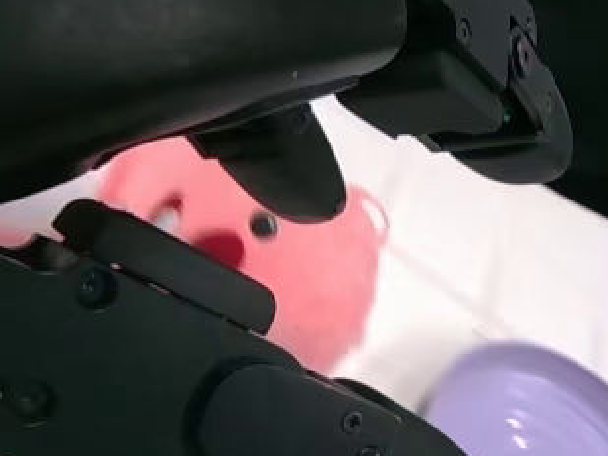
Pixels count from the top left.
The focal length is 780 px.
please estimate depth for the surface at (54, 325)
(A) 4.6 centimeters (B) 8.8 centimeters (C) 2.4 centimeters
(B)
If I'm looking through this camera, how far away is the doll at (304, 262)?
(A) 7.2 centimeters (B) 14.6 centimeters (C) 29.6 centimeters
(C)
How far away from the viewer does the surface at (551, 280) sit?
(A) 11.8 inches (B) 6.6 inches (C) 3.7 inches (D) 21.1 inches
(D)
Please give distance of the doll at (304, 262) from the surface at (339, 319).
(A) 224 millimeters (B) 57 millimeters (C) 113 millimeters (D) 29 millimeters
(D)
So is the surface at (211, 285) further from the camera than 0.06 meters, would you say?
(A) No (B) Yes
(B)
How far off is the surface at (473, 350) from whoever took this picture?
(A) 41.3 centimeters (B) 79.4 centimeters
(A)
